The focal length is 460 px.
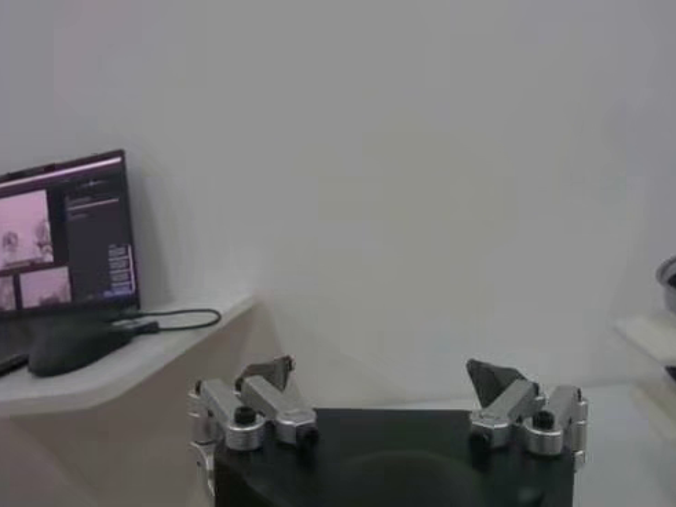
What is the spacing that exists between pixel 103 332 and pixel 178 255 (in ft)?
0.838

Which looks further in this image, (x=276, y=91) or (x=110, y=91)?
(x=110, y=91)

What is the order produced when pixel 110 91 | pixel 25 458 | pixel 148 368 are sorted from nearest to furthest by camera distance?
1. pixel 148 368
2. pixel 110 91
3. pixel 25 458

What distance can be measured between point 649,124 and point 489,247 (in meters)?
0.262

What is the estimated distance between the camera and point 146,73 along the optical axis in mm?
750

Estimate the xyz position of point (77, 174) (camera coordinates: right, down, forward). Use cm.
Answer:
(-42.6, -13.0, 76.7)

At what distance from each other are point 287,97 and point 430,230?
29.6 centimetres

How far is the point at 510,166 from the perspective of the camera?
62.6 cm

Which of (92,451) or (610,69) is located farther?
(92,451)

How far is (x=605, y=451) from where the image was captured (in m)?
0.477

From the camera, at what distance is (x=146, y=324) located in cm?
58.0

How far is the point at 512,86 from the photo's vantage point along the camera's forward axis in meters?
0.618

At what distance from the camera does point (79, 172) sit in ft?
2.513

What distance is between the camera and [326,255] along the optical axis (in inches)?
27.49

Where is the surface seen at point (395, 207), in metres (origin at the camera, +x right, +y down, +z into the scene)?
(0.086, -0.068, 0.668)

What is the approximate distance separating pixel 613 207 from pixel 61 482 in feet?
3.388

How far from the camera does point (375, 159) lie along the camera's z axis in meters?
0.670
